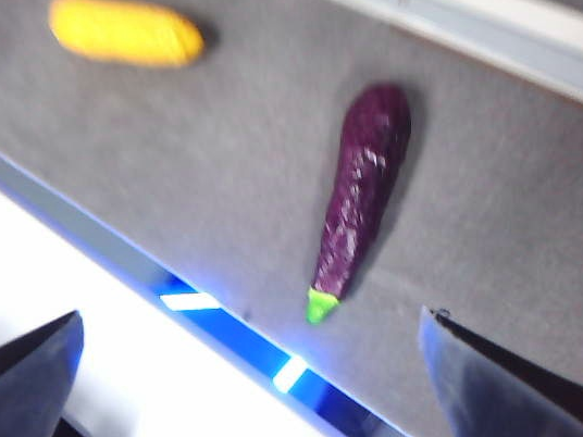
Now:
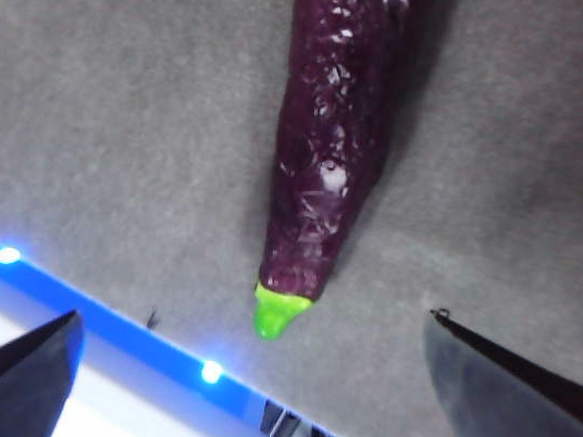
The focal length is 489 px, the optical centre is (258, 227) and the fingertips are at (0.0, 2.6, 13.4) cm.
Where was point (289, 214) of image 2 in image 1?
[329, 250]
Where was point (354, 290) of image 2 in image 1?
[361, 303]
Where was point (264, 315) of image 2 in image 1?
[312, 308]
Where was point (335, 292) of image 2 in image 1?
[351, 304]
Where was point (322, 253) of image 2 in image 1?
[345, 273]
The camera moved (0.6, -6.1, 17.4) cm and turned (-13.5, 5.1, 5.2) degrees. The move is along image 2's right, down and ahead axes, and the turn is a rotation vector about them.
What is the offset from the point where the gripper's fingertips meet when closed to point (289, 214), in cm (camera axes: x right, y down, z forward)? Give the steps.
Same point in image 1: (329, 250)
Lens distortion: small
Corrected for the turn = (329, 250) rotated by (13.5, -5.1, -5.2) degrees = (282, 129)
Shift in y = 129 - 214 = -85 px
Pixels from centre = 129 - 227 = -98 px
Depth = (focal length * move down - pixels from centre * move ahead) / shift = (489 * (-6.1) - (-98) * 17.4) / (-85) = (-2982.9 - (-1705.2)) / (-85) = -1277.7 / (-85) = 15.0 cm
Right of the camera = (x - centre x) * depth / focal length = (289 - 258) * 15.0 / 489 = 1.0 cm
Down from the camera = (y - centre y) * depth / focal length = (214 - 227) * 15.0 / 489 = -0.4 cm
Offset = (right, down, depth) - fingertips = (1.0, -0.4, 15.0) - (0.0, 2.6, 13.4) = (1.0, -3.0, 1.6) cm
Between the fingers? no
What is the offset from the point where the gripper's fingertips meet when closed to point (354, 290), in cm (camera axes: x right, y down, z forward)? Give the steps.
Same point in image 1: (361, 303)
Lens distortion: small
Corrected for the turn = (361, 303) rotated by (13.5, -5.1, -5.2) degrees = (317, 179)
Shift in y = 179 - 290 = -111 px
Pixels from centre = 179 - 227 = -48 px
Depth = (focal length * move down - pixels from centre * move ahead) / shift = (489 * (-6.1) - (-48) * 17.4) / (-111) = (-2982.9 - (-835.2)) / (-111) = -2147.7 / (-111) = 19.3 cm
Right of the camera = (x - centre x) * depth / focal length = (354 - 258) * 19.3 / 489 = 3.8 cm
Down from the camera = (y - centre y) * depth / focal length = (290 - 227) * 19.3 / 489 = 2.5 cm
Offset = (right, down, depth) - fingertips = (3.8, 2.5, 19.3) - (0.0, 2.6, 13.4) = (3.8, -0.1, 5.9) cm
Between the fingers? no
